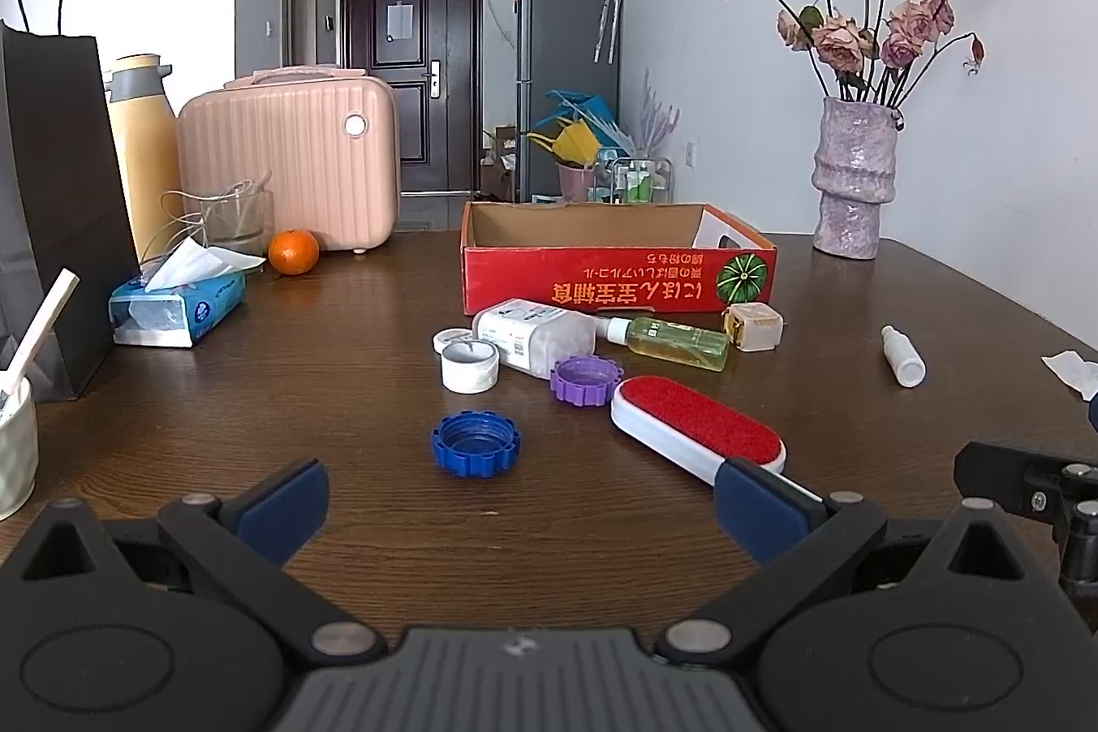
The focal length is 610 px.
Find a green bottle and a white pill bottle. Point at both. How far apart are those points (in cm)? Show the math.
Green bottle: at (678, 338), depth ≈ 50.0 cm
White pill bottle: at (532, 333), depth ≈ 46.9 cm
Gap across the image ≈ 12.3 cm
Depth gap = 50.0 - 46.9 = 3.1 cm
Straight-line distance = sqrt(gap across the image^2 + depth gap^2) = sqrt(12.3^2 + 3.1^2) = 12.7 cm
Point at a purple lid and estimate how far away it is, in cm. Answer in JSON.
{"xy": [585, 379], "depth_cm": 45.8}
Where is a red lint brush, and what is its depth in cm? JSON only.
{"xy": [697, 429], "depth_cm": 36.4}
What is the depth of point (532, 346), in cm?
47.0
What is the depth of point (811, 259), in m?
0.818
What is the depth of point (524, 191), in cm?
347.9
